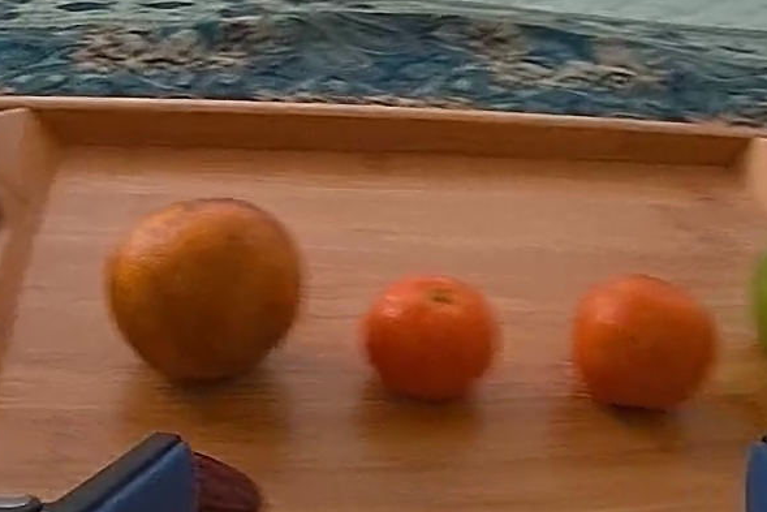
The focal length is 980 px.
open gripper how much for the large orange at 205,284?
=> 0.050m.
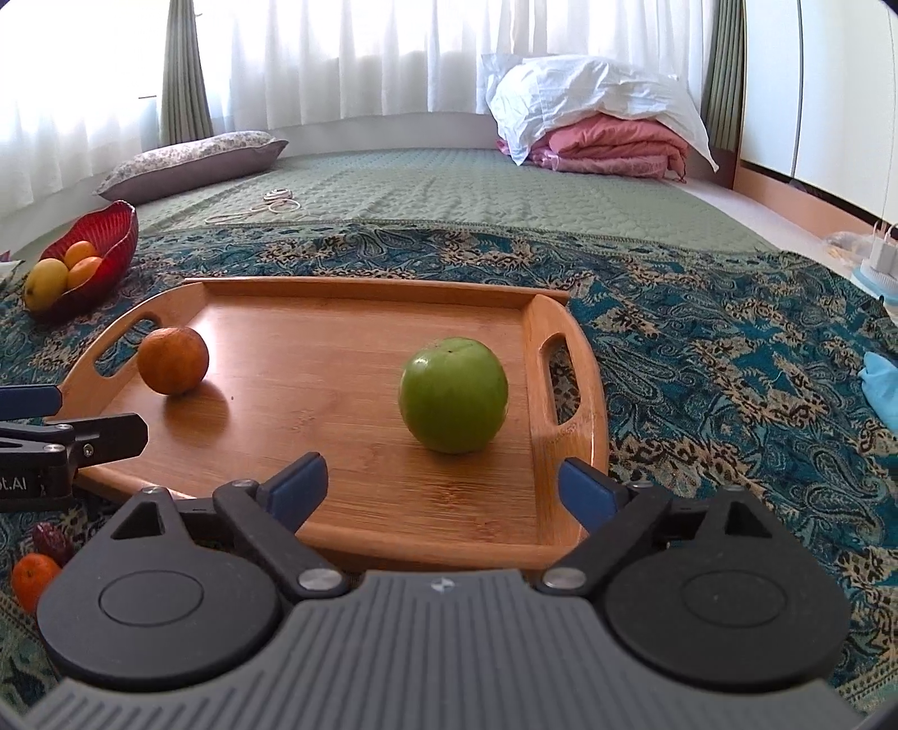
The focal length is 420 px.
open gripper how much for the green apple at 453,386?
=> 0.055m.
